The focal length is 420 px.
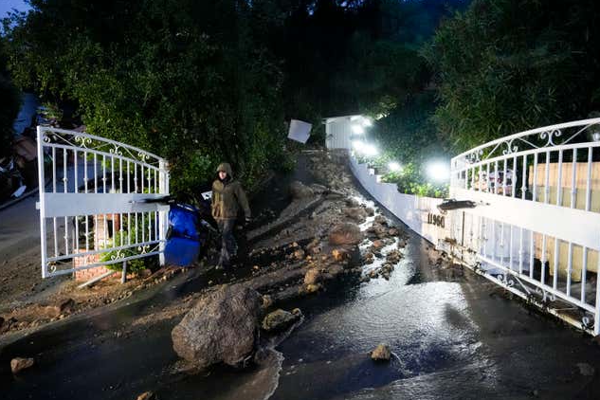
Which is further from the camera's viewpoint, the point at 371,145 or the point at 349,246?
the point at 371,145

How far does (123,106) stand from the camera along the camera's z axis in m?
7.29

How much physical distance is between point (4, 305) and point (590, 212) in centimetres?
789

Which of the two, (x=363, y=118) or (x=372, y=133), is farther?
(x=363, y=118)

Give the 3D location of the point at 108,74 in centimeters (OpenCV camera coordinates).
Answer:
(-329, -216, 721)

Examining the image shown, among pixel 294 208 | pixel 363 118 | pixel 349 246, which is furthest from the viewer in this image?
pixel 363 118

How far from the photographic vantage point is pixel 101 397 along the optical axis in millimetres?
3451

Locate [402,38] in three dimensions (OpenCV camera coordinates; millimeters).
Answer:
(6655, -10504, 27267)

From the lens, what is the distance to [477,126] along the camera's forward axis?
23.6 ft

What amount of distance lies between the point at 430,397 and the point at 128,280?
5.21m

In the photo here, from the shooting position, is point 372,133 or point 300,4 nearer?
point 372,133

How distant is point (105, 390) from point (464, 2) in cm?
3194

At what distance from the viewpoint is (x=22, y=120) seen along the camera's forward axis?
2242cm

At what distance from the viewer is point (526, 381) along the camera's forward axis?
324cm

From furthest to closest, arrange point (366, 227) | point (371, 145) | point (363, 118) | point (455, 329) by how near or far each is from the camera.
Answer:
point (363, 118) > point (371, 145) > point (366, 227) > point (455, 329)

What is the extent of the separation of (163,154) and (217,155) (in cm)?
143

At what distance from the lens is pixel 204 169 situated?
843 centimetres

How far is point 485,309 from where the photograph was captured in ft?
15.3

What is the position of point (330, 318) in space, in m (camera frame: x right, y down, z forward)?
(0.34, 1.32, 4.65)

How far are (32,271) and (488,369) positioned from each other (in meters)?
8.33

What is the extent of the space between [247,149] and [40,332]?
5814mm

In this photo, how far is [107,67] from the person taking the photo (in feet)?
24.6

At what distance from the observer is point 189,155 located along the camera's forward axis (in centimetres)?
812
